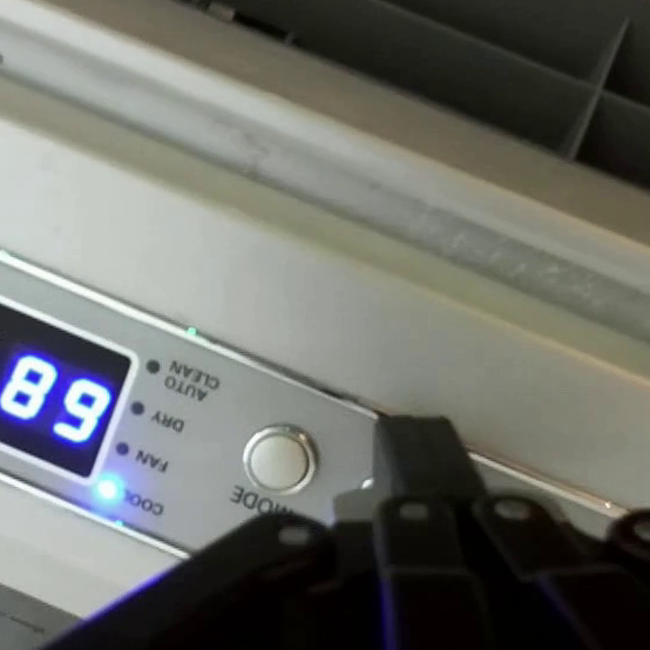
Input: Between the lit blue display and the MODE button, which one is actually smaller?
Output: The MODE button.
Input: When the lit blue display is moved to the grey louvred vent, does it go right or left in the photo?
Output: Right.
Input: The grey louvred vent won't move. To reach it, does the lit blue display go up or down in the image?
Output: Up.
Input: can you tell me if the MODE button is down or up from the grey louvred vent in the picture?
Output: Down.
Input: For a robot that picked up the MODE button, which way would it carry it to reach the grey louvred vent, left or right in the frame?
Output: Right.
